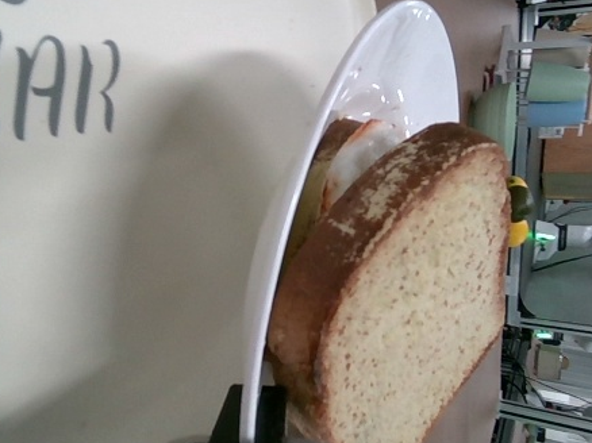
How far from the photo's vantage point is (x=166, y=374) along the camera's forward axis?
0.679 feet

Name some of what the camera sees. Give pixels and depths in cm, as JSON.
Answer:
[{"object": "top slice", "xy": [411, 295], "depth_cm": 15.3}]

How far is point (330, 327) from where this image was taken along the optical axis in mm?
127

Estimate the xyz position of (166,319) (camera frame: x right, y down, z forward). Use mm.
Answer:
(-51, 39, 205)

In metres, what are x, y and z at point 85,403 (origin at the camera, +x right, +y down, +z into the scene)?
(-0.070, 0.060, 0.172)

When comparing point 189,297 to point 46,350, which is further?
point 189,297

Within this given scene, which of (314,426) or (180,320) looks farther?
(180,320)

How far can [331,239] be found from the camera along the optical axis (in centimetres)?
13.4

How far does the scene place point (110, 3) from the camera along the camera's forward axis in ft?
0.560

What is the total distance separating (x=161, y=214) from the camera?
19.9 cm

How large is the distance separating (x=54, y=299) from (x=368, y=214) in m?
0.099

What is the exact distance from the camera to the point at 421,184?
0.458ft

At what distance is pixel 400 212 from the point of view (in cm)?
13.5

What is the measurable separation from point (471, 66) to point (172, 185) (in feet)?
2.200

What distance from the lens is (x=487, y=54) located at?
901 millimetres

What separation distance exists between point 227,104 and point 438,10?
429 millimetres

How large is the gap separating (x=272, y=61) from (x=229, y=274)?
0.110m
